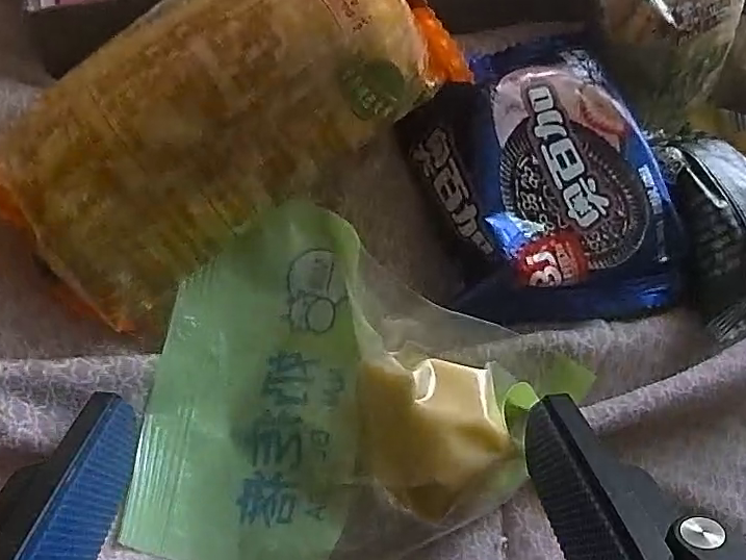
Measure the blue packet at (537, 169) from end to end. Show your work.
Physical size ≈ 6.6 cm
Endpoints: (500, 52), (584, 318)
Size in the image = √((584 - 500)² + (318 - 52)²) = 279 px
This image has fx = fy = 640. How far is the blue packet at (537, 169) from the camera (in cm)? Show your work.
Distance = focal length · physical size / size in the image = 640 · 6.6 / 279 = 15.1 cm
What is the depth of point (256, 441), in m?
0.115
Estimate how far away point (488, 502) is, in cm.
11.8
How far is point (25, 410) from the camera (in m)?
0.104
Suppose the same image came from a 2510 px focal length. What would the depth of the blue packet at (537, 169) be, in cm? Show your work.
Distance = focal length · physical size / size in the image = 2510 · 6.6 / 279 = 59.4 cm
